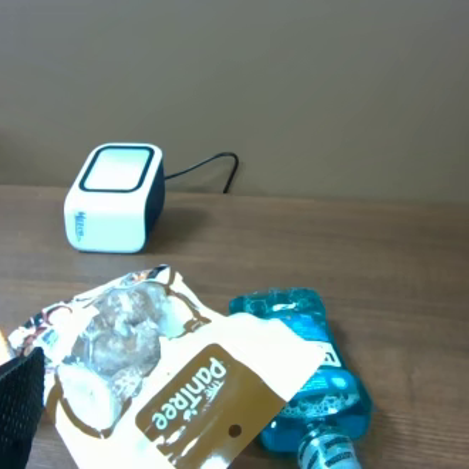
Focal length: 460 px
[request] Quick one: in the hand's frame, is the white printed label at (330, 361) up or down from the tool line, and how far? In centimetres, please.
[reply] Down: 14.5 cm
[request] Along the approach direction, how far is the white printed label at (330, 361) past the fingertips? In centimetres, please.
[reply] 16.4 cm
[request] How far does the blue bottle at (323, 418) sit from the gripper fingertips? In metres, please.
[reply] 0.199 m
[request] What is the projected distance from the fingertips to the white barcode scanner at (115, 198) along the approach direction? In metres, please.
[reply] 0.373 m
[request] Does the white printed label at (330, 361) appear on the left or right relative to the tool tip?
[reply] Right
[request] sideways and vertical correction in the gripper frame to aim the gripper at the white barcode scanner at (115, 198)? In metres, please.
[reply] Left: 0.159 m; down: 0.117 m
